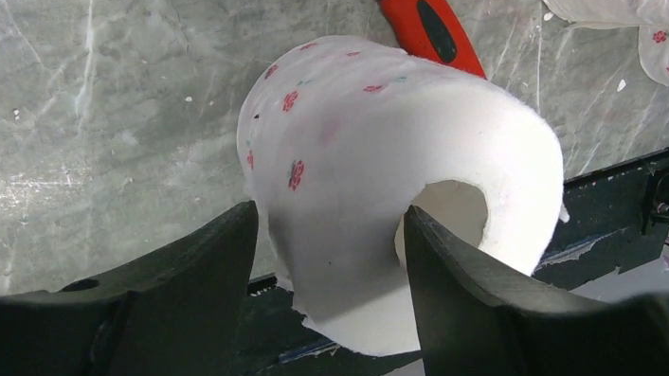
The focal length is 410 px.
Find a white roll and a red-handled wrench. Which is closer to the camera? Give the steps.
White roll: pixel (370, 123), depth ≈ 11.7 cm
Red-handled wrench: pixel (415, 7), depth ≈ 21.6 cm
Comparison: 11.7 < 21.6
Answer: white roll
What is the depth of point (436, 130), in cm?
12.4
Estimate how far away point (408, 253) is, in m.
0.131
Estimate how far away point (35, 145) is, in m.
0.185
